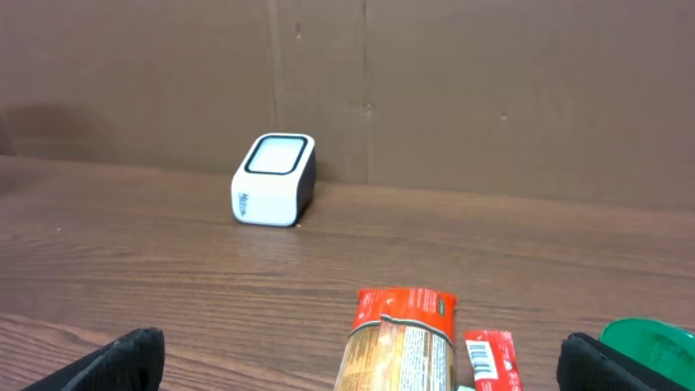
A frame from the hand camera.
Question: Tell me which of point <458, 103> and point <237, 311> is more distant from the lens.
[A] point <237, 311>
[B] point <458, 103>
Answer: [B]

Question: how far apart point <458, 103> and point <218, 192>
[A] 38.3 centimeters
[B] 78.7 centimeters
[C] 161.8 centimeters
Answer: [A]

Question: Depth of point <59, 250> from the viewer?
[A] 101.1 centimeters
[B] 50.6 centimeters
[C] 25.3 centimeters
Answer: [B]

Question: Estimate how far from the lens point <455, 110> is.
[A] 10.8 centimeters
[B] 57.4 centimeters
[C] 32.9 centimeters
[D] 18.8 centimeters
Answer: [B]

